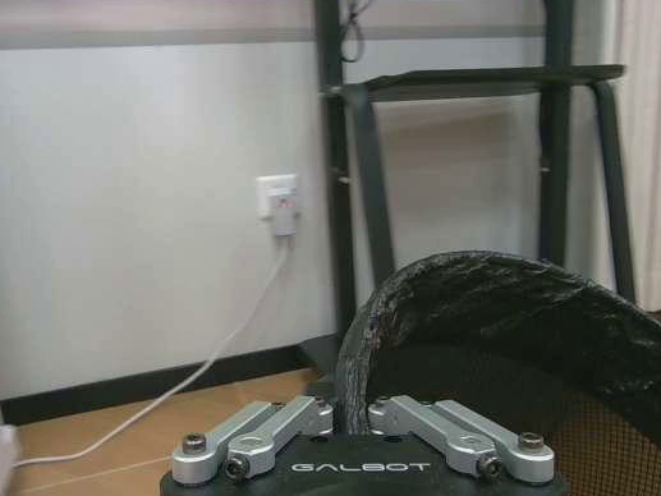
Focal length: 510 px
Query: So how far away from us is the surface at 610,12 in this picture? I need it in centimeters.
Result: 107.0 cm.
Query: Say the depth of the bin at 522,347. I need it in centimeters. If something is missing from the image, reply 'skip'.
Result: 29.1 cm.
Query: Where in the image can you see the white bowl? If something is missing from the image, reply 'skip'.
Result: skip
